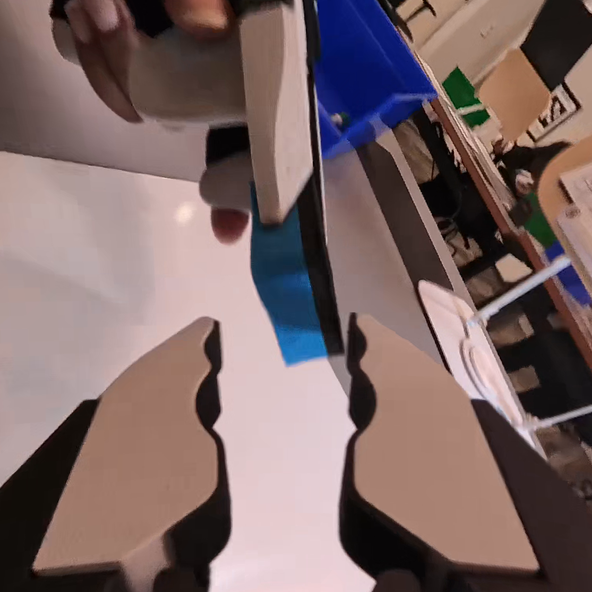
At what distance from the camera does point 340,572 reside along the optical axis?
0.664 feet

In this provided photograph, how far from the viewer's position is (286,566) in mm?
183

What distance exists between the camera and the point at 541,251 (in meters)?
1.717

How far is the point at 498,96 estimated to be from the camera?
6.860ft

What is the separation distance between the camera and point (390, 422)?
0.278 feet

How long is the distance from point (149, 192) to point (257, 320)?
0.095 m

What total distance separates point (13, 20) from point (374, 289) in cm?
31.5

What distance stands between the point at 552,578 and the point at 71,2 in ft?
0.749

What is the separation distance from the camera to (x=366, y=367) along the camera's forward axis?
102mm

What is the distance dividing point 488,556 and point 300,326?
84 millimetres

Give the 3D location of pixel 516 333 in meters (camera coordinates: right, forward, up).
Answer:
(1.419, 2.770, -0.268)

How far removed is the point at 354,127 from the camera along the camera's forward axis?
1.284 ft

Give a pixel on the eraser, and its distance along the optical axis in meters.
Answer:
[284,285], 0.126 meters

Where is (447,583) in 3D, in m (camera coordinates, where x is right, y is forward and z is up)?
(0.022, 0.058, -0.042)

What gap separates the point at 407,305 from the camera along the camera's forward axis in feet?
1.487
